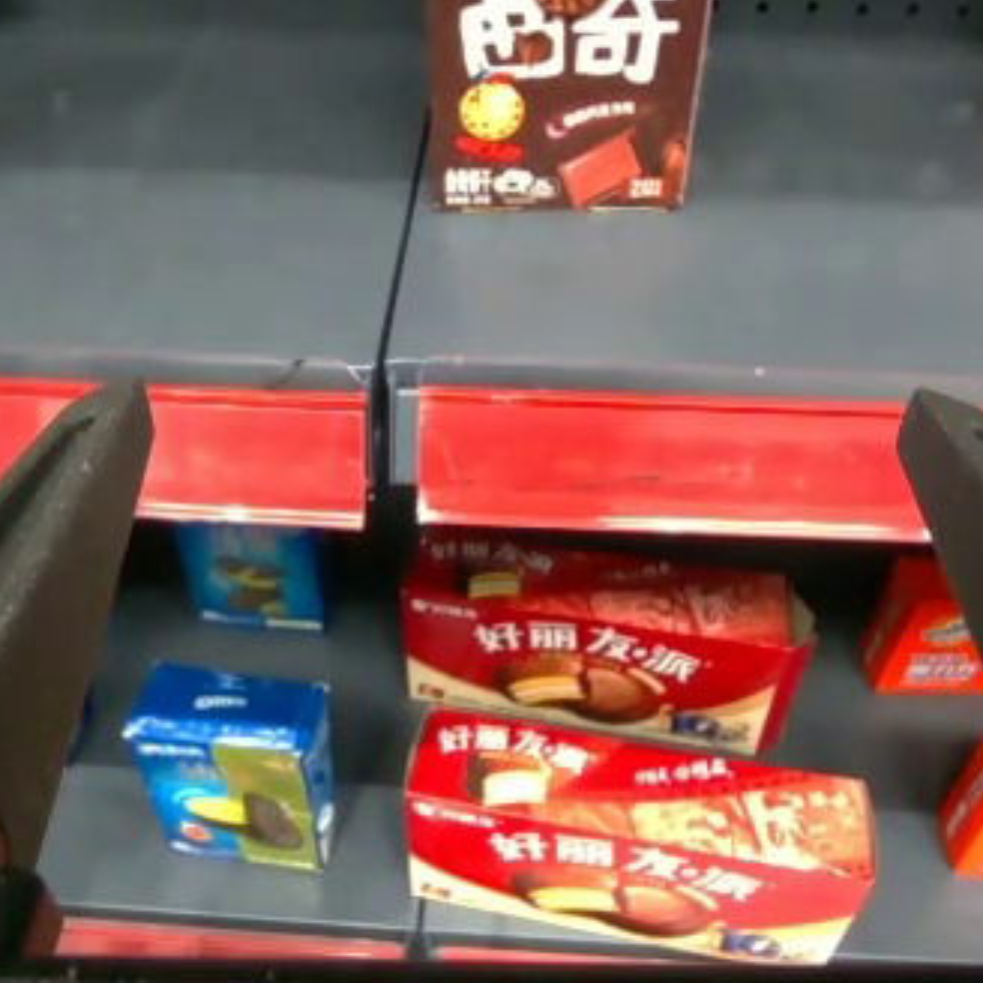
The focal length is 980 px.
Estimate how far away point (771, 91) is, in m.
0.415
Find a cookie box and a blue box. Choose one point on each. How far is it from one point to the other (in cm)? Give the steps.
Cookie box: at (696, 852), depth ~ 47.1 cm
Blue box: at (250, 564), depth ~ 65.9 cm
Gap in the image plane ~ 28.1 cm
Depth gap = 65.9 - 47.1 = 18.8 cm
Distance = sqrt(gap in the image plane**2 + depth gap**2) = sqrt(28.1**2 + 18.8**2) = 33.8 cm
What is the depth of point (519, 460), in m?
0.269
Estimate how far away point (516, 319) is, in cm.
28.7
